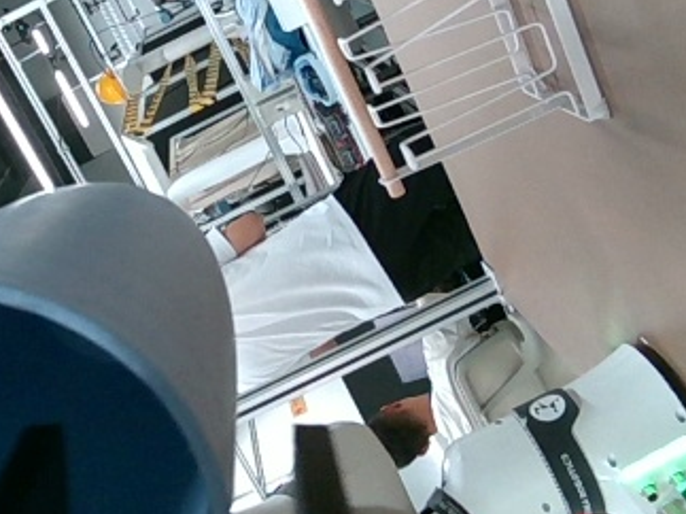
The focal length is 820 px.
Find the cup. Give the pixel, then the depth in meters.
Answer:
(75, 289), 0.131 meters

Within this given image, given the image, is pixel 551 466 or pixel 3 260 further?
pixel 551 466

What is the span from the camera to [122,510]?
0.603 ft

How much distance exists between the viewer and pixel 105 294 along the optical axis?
0.135 meters

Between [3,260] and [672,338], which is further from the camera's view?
[672,338]

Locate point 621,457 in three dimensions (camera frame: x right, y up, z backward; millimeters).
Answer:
(268, -194, -876)

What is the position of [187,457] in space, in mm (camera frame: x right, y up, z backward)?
(-35, -44, -185)

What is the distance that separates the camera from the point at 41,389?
203 mm

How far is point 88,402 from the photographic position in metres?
0.204

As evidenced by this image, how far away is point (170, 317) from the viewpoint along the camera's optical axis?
0.147 metres

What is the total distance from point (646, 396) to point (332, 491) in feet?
2.680

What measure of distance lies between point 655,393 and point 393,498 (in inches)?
31.55

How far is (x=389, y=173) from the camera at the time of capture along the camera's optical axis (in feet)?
2.443

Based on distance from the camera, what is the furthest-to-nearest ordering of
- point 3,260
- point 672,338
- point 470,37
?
point 470,37 → point 672,338 → point 3,260

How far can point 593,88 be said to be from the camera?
2.253ft

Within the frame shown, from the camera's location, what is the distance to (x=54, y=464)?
0.149 metres

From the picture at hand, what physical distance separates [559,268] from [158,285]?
3.359 feet

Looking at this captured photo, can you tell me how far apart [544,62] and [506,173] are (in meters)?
0.374
